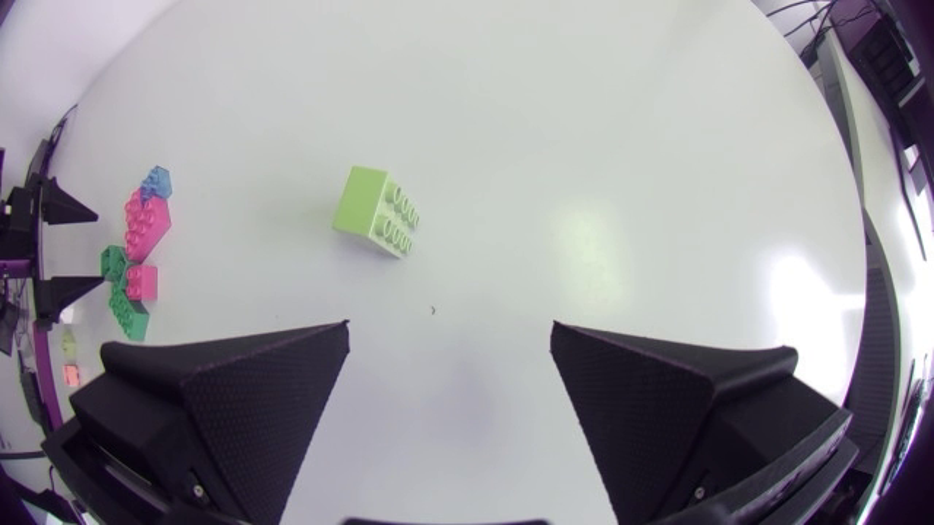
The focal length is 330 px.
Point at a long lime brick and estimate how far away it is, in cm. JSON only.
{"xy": [380, 212], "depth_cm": 14.5}
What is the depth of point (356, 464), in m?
0.177
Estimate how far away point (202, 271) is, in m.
0.211
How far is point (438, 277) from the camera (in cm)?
19.5
